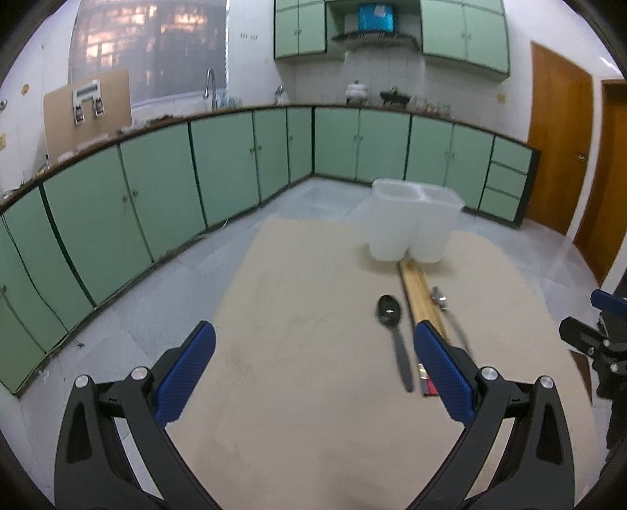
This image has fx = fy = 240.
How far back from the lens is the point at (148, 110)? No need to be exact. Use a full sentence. The photo places the point at (148, 110) at a depth of 1.16 m.
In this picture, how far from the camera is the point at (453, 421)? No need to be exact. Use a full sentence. Judging by eye, the point at (453, 421) is 0.18 m from the camera.
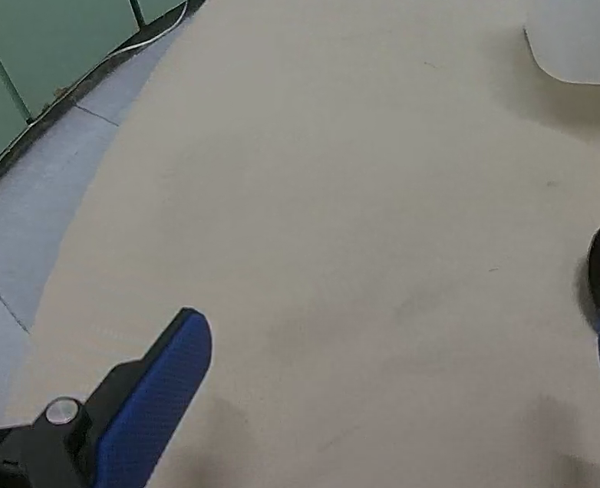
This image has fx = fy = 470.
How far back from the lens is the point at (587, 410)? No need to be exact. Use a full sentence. The photo places the point at (587, 410) at a depth of 0.12 m.
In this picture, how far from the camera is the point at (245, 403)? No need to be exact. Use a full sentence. Judging by eye, the point at (245, 403) is 0.15 m from the camera.
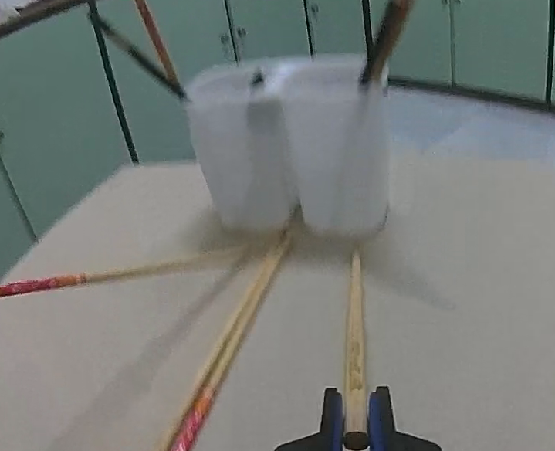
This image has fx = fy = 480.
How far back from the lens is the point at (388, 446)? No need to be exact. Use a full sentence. The photo places the point at (388, 446) at a depth of 0.09 m.
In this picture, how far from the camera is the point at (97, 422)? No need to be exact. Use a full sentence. Judging by eye, the point at (97, 422) is 0.26 m from the camera.
